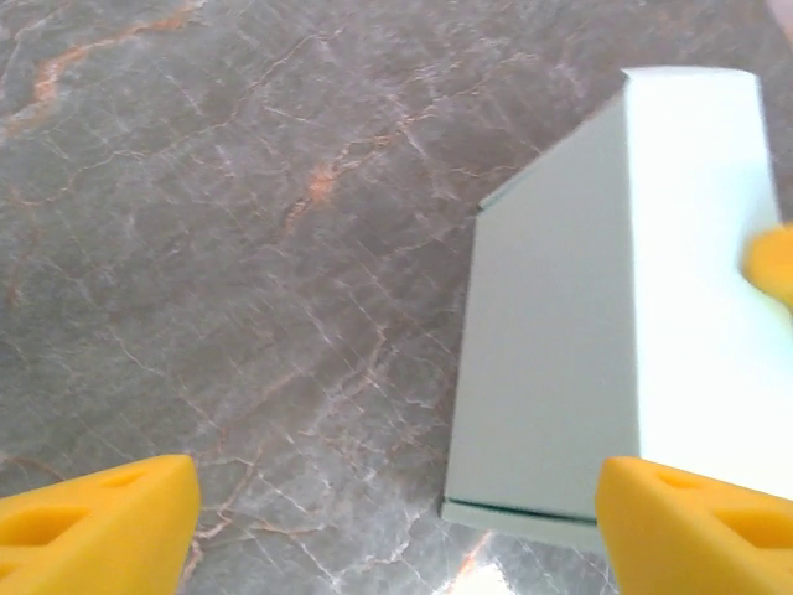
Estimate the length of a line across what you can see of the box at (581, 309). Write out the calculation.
Actual size ≈ 12.5 cm
Endpoints: (466, 309), (781, 309)
Size in pixels = 781 − 466 = 315 px
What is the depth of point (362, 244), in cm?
22.7
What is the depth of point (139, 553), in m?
0.075
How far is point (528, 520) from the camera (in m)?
0.156
